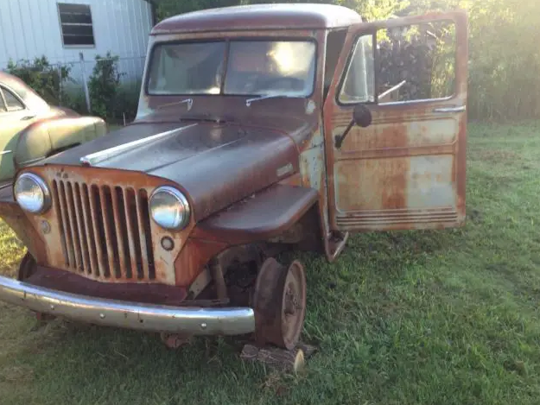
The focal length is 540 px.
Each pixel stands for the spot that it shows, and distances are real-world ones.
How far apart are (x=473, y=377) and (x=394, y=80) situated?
1017 cm

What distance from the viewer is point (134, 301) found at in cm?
273

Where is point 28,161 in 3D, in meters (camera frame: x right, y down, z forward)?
(-2.65, -0.44, 5.89)

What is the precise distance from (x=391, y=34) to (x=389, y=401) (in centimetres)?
1163

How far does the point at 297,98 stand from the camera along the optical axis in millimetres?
3878

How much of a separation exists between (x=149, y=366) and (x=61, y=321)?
93 cm

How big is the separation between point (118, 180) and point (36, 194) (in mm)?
575

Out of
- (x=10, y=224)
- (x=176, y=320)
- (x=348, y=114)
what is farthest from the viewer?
(x=348, y=114)

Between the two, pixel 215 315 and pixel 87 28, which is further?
pixel 87 28

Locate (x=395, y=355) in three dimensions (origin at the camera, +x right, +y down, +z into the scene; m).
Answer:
(0.75, 0.92, 3.22)

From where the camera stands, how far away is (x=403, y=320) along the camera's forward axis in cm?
359

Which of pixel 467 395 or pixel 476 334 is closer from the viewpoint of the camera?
pixel 467 395

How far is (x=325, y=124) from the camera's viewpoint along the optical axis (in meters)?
3.87

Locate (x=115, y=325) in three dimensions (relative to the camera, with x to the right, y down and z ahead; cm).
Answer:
(-76, 60, 262)

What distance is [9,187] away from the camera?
3497 mm

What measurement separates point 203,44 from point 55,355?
246 cm

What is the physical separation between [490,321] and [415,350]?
2.08ft

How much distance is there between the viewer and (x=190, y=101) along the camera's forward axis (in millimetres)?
4084

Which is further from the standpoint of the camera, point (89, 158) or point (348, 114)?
point (348, 114)

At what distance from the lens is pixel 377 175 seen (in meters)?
3.99

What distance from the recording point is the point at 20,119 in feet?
20.3

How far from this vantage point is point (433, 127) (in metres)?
3.85

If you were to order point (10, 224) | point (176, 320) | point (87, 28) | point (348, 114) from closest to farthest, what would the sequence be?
point (176, 320) < point (10, 224) < point (348, 114) < point (87, 28)
